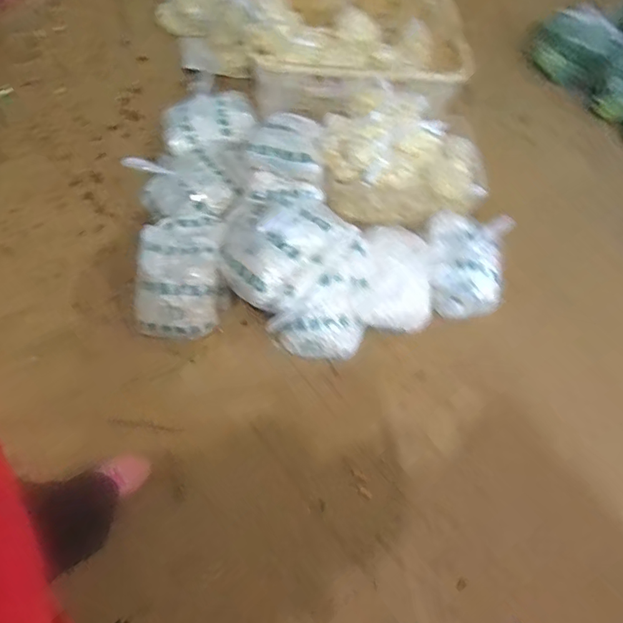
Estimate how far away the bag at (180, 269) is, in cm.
132.1
